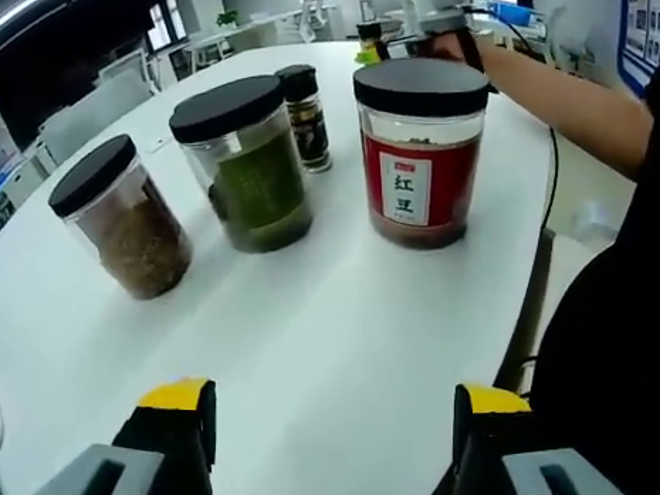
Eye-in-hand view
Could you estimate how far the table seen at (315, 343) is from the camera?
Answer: approximately 18.1 centimetres
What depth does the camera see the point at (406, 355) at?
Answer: approximately 16.7 centimetres
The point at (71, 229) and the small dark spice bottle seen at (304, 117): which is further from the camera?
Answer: the small dark spice bottle seen at (304, 117)
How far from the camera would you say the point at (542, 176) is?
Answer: approximately 25.0 centimetres
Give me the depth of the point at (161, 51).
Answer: approximately 410.4 centimetres
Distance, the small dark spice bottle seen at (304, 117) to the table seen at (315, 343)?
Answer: approximately 19.5 centimetres
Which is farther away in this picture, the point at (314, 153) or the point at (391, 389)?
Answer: the point at (314, 153)
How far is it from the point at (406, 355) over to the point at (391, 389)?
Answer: approximately 2.3 centimetres
